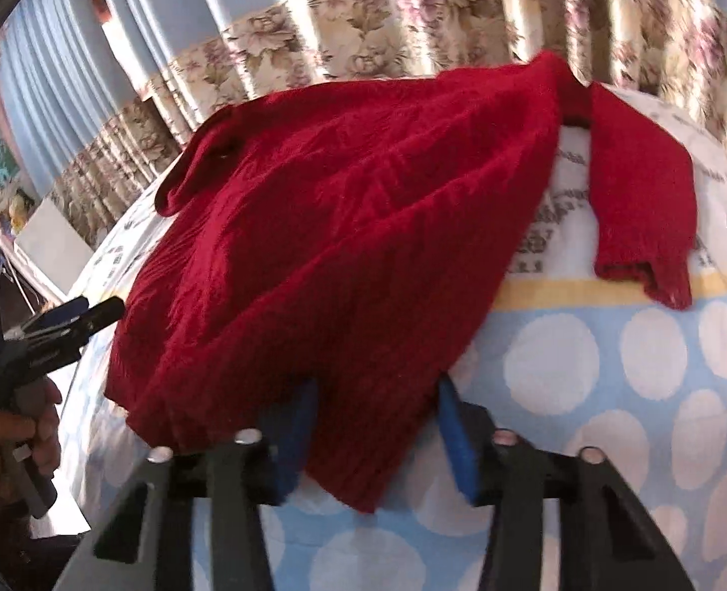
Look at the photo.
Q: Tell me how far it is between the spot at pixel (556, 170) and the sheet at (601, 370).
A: 16.1 centimeters.
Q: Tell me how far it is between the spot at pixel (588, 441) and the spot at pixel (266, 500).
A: 11.7 centimeters.
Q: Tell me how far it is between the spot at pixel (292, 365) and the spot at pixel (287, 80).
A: 84.3 centimeters.
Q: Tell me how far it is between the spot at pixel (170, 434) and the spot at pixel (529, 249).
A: 20.1 centimeters.
